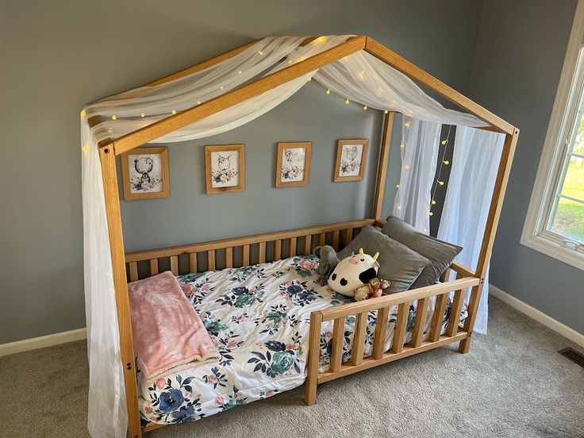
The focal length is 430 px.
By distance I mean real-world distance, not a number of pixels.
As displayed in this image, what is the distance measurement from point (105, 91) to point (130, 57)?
251 mm

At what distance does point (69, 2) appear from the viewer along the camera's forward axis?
2334 mm

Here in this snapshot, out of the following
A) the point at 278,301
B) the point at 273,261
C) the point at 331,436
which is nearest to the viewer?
the point at 331,436

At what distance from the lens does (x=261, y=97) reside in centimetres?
240

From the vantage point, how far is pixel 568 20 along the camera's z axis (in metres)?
2.95

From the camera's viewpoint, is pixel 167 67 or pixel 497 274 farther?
pixel 497 274

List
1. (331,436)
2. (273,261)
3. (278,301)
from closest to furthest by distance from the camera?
(331,436) → (278,301) → (273,261)

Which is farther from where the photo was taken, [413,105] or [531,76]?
[531,76]

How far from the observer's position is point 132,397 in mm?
2047

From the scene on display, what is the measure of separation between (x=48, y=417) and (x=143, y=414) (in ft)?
2.18

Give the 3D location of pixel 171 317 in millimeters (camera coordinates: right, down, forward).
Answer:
(-692, 569, 2482)

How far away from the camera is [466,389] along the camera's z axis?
2.65 meters

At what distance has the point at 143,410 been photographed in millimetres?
2076

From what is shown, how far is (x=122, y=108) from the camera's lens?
2314 mm

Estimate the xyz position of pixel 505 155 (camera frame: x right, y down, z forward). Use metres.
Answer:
(1.28, -0.38, 2.59)

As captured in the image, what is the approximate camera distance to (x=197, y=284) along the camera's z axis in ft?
9.60

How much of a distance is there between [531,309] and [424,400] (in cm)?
144

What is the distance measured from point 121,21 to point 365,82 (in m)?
1.44

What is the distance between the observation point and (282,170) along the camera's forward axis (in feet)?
10.4

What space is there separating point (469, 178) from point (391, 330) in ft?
3.88

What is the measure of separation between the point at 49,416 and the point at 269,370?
1.23 m

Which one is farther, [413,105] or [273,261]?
[273,261]

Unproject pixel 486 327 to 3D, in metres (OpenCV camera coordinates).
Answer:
(1.44, 0.80, 3.19)
